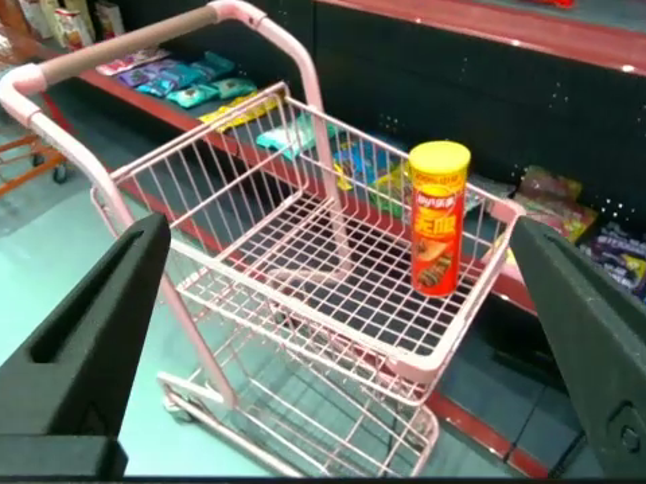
Q1. Determine whether the point at (259, 365) is located at a distance greater than 3 metres from the camera.
A1. No

Q2. Taking the point at (438, 160) as the reference, how far behind it is the point at (475, 413) in depth? Reply in plain English.
A2. How much farther the point at (475, 413) is than the point at (438, 160) from the camera: 0.491 metres.

Q3. Need depth of the point at (18, 270) from the camera. Reply in plain English.
A3. Relative to the camera, the point at (18, 270) sits at a depth of 1.476 metres.

Q4. In terms of depth, which comes first from the camera: the point at (339, 422) or the point at (627, 61)? Reply in plain English.
A4. Measured from the camera, the closer of the point at (339, 422) and the point at (627, 61) is the point at (627, 61).

Q5. What's the depth of the point at (388, 124) in this frame? Reply in plain English.
A5. From where the picture was taken, the point at (388, 124) is about 1.111 metres away.

Q6. The point at (18, 270) is how far from the point at (475, 413)? Reply in plain English.
A6. distance from the point at (475, 413) to the point at (18, 270) is roughly 1.512 metres

Q7. Could you tell me how far apart the point at (259, 365) and the point at (627, 61) really are? Reply in plain English.
A7. Going straight from the point at (259, 365) to the point at (627, 61) covers 0.990 metres.

Q8. What distance separates the point at (388, 124) from the point at (339, 422)? Reply in plain English.
A8. Going straight from the point at (388, 124) to the point at (339, 422) covers 0.751 metres.

